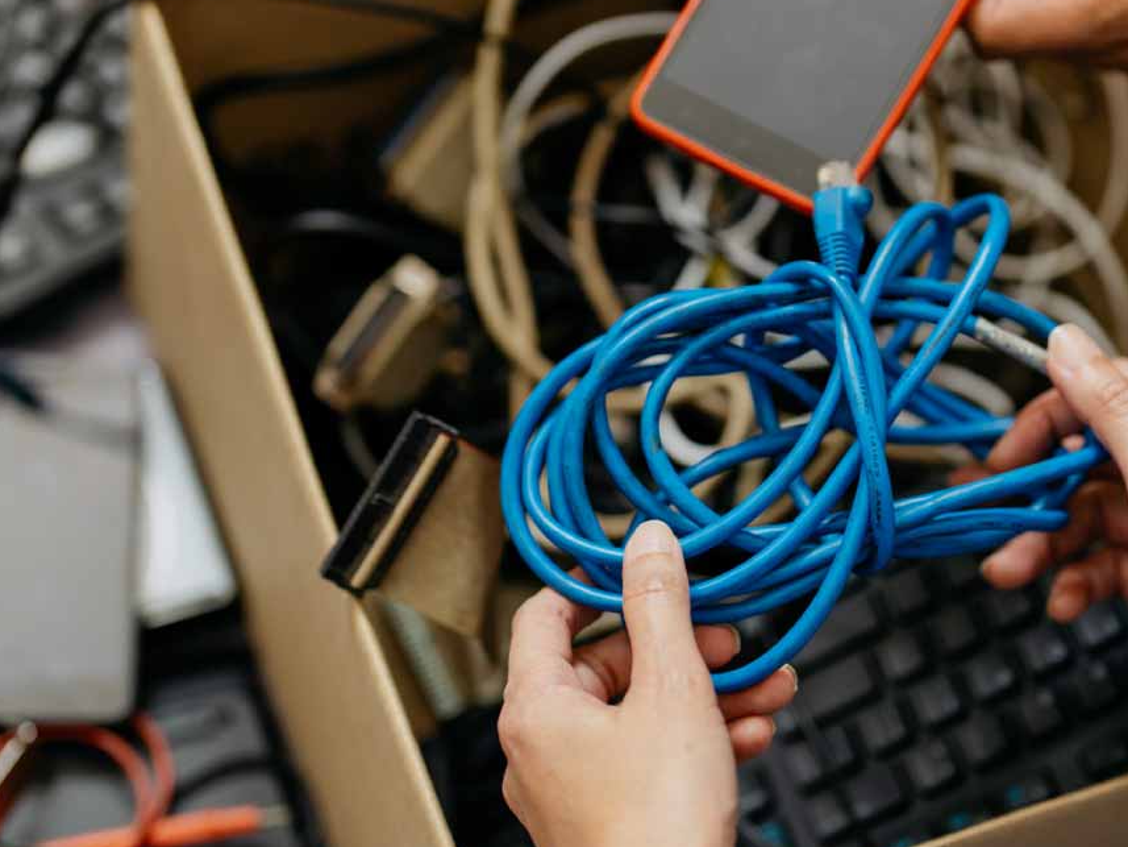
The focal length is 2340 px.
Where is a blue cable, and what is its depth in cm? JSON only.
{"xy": [833, 406], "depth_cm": 67.7}
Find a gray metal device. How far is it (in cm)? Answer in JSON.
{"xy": [33, 546], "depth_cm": 83.7}
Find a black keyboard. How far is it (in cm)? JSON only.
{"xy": [1031, 713], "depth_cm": 76.1}
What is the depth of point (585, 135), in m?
0.856
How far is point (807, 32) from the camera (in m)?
0.733
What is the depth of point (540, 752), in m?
0.641
